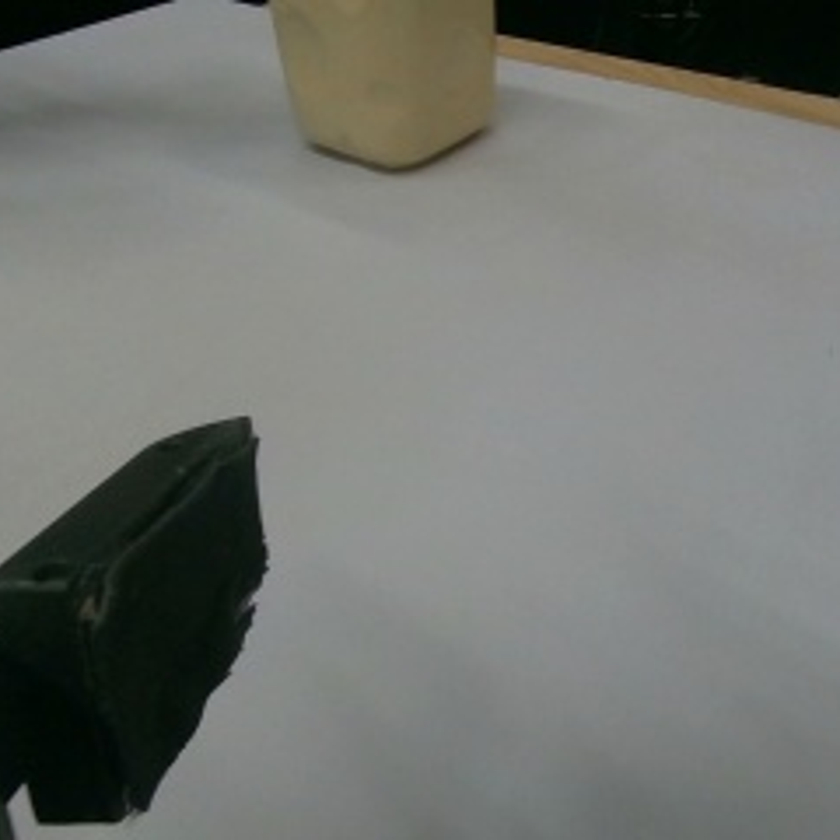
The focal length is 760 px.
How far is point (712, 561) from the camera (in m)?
0.188
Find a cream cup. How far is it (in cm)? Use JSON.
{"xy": [383, 71], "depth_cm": 32.4}
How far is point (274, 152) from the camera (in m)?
0.385
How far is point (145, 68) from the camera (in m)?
0.496
